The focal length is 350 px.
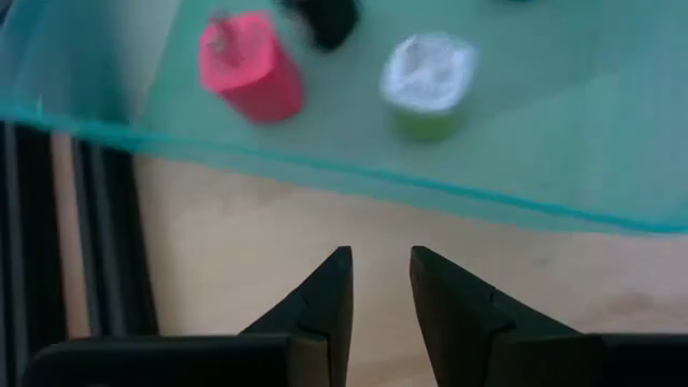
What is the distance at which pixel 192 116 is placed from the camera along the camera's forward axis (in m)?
0.201

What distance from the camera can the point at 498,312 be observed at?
0.064 metres

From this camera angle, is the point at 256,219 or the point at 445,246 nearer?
the point at 445,246

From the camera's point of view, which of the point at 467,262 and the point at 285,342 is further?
the point at 467,262

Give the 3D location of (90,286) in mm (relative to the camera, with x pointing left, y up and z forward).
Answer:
(132, -46, 177)

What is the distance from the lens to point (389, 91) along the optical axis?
148mm

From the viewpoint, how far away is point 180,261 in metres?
0.186

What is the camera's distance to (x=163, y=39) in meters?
0.217

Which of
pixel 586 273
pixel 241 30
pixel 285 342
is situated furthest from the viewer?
pixel 241 30

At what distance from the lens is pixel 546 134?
0.156m

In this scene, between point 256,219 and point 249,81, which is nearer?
point 249,81

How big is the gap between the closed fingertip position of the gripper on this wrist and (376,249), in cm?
5.5

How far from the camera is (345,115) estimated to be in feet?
0.589

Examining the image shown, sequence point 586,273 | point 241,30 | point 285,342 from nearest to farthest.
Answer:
1. point 285,342
2. point 586,273
3. point 241,30

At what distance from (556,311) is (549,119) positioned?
0.083 m

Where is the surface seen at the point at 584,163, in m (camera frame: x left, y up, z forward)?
(-0.103, 0.015, 0.150)

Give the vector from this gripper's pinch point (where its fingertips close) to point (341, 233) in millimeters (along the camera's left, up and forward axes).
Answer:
(13, 1, 60)

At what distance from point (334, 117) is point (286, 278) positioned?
0.279ft

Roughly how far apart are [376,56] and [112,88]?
157mm

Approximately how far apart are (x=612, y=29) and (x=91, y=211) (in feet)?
0.899

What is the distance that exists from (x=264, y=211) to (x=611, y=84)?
17.2 cm

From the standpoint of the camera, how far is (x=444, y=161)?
6.46 inches

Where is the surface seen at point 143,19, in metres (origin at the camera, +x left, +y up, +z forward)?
(0.132, 0.116, 0.225)

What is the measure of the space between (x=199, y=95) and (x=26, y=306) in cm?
15.0

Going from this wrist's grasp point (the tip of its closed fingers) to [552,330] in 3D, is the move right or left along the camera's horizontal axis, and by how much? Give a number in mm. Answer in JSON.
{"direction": "right", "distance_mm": 24}

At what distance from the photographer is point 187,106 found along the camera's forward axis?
0.203 metres

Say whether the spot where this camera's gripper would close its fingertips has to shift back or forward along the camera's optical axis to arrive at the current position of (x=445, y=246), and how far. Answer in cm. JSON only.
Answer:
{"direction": "forward", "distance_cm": 4.8}
